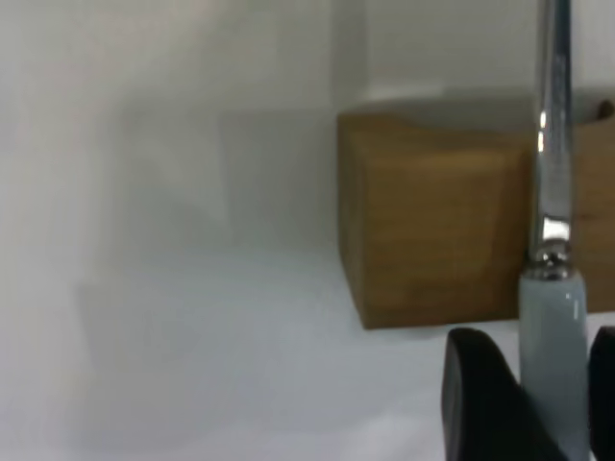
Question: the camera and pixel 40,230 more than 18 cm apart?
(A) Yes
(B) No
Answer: B

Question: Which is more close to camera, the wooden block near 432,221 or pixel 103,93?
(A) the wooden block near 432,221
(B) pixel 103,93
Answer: A

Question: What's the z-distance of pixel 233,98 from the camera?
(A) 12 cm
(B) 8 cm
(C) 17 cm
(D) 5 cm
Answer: A

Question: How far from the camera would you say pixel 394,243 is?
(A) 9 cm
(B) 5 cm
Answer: A

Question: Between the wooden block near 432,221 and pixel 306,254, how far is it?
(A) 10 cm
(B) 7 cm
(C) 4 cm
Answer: C

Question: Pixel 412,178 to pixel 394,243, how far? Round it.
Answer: 1 cm

